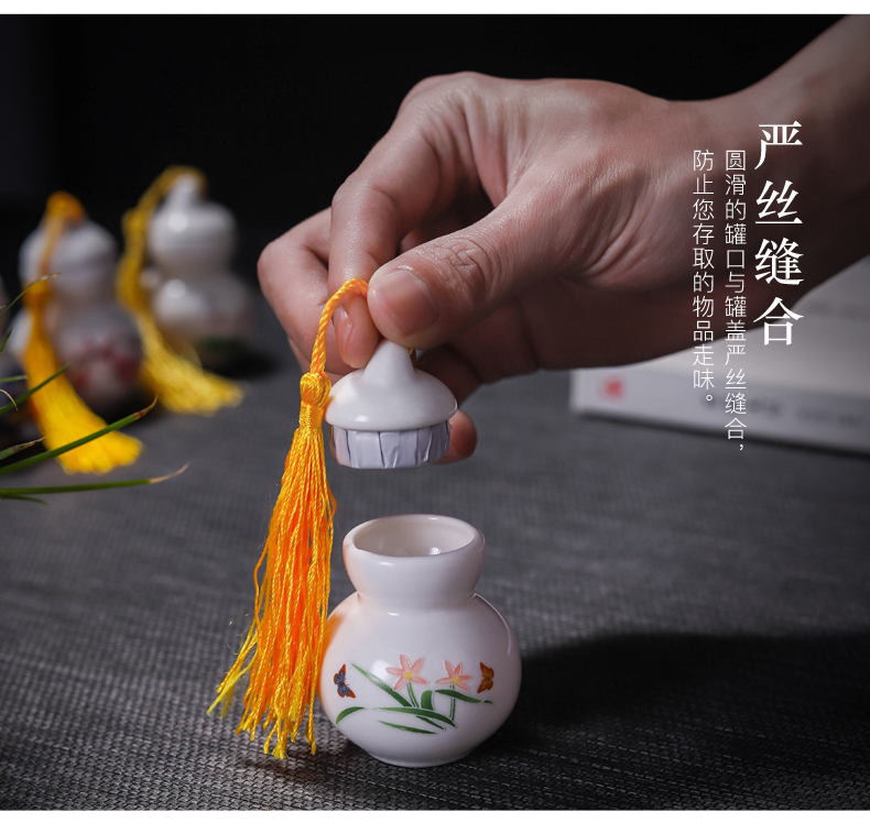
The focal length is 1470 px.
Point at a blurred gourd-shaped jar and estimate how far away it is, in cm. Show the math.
Location: (85, 315)
Endpoints: (63, 231), (111, 412)
Size in the image = √((111 - 63)² + (412 - 231)²) = 187 px
Actual size ≈ 8.4 cm
Depth = focal length × actual size / size in the image = 1470 × 8.4 / 187 = 66.0 cm
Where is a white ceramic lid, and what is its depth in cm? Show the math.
Location: (389, 395)
Endpoints: (330, 398), (452, 393)
Size in the image = √((452 - 330)² + (398 - 393)²) = 122 px
Actual size ≈ 3.1 cm
Depth = focal length × actual size / size in the image = 1470 × 3.1 / 122 = 37.4 cm
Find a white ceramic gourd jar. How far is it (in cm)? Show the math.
Location: (417, 645)
Endpoints: (411, 515), (424, 764)
Size in the image = √((424 - 411)² + (764 - 515)²) = 249 px
Actual size ≈ 6.4 cm
Depth = focal length × actual size / size in the image = 1470 × 6.4 / 249 = 37.8 cm
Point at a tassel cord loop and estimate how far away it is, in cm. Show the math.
Location: (291, 573)
Endpoints: (268, 748), (347, 283)
Size in the image = √((347 - 268)² + (748 - 283)²) = 472 px
Actual size ≈ 12.5 cm
Depth = focal length × actual size / size in the image = 1470 × 12.5 / 472 = 38.9 cm
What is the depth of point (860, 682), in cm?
43.4
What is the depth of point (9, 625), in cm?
47.2
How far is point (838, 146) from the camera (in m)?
0.46
